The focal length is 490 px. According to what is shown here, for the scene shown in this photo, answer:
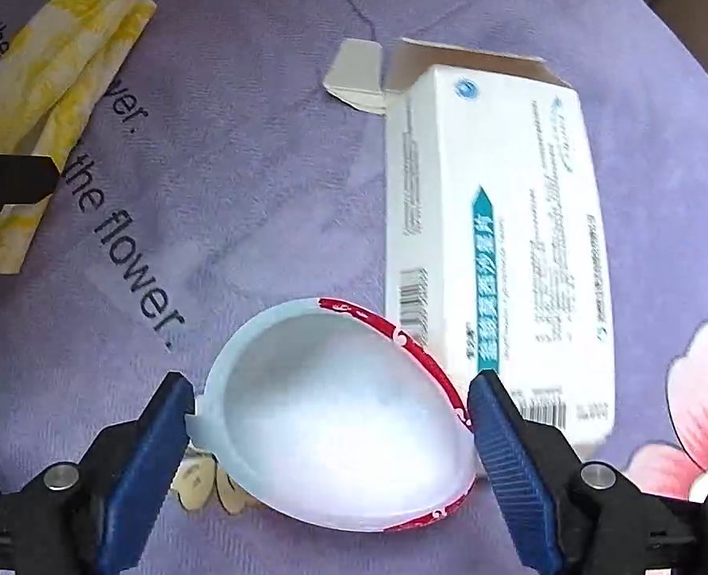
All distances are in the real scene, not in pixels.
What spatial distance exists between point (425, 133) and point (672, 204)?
0.124 m

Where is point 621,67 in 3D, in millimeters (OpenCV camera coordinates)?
(133, -105, 196)

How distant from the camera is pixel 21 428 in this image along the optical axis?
5.39 inches

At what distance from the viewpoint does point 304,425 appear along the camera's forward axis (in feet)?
0.383

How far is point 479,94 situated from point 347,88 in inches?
1.96

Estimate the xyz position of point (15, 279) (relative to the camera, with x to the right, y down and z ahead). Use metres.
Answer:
(-0.123, -0.001, 0.147)

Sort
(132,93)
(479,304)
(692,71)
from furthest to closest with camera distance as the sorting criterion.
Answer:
(692,71) > (132,93) > (479,304)

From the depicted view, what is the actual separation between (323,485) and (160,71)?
0.532ft

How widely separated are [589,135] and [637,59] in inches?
2.72

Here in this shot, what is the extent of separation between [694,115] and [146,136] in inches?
10.19

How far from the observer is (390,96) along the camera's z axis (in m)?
0.171

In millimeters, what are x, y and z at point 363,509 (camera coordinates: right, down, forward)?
(3, 55, 112)

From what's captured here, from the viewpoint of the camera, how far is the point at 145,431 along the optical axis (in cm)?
8.4

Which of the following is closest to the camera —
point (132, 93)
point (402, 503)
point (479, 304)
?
point (402, 503)

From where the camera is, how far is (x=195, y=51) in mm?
173

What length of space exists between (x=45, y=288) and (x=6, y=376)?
0.118 ft

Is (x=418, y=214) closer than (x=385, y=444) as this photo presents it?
No

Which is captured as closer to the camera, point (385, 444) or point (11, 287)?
point (385, 444)

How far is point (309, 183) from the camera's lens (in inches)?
6.53

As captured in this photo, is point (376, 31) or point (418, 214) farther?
point (376, 31)

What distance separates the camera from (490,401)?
10.0 centimetres

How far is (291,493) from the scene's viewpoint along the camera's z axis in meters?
0.111

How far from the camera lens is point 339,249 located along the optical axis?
0.162 metres
